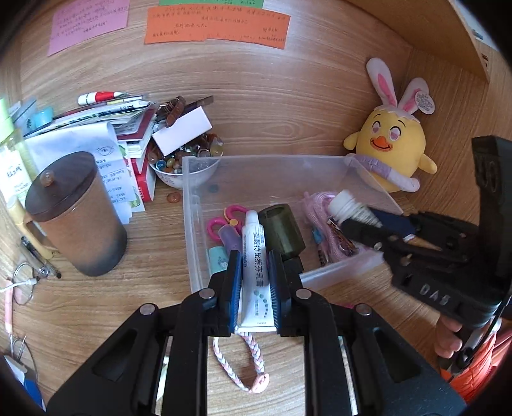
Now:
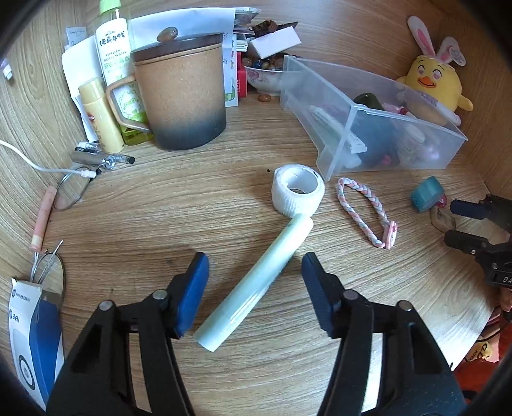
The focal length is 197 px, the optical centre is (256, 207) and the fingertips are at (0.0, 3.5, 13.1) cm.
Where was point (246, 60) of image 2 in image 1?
[151, 158]
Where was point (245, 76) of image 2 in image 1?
[145, 182]
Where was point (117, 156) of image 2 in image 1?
[49, 268]
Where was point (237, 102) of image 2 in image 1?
[143, 207]
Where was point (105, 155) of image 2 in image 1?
[40, 264]
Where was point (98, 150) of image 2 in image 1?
[35, 253]
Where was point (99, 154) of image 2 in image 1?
[36, 258]
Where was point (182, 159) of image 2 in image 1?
[92, 285]
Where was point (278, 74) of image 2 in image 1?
[180, 177]
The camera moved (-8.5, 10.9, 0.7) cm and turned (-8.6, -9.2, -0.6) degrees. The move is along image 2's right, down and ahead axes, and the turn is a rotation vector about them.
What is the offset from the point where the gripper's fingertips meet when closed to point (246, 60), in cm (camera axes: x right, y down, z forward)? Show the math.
In image 1: (151, 158)
Lens distortion: too large to triangulate
Depth by eye ≈ 22.7 cm
Right of the camera ≈ -1.4 cm
Down from the camera ≈ -21.1 cm
Offset = (right, down, depth) − fingertips = (-1.4, -21.1, 22.7) − (0.0, 3.5, 13.1) = (-1.4, -24.6, 9.6) cm
Between the fingers? no
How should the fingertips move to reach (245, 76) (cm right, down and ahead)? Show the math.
In image 1: (145, 182)
Lens distortion: too large to triangulate
Depth by eye ≈ 22.1 cm
Right of the camera ≈ -1.5 cm
Down from the camera ≈ -17.6 cm
Offset = (right, down, depth) − fingertips = (-1.5, -17.6, 22.1) − (0.0, 3.5, 13.1) = (-1.5, -21.1, 9.0) cm
Between the fingers? no
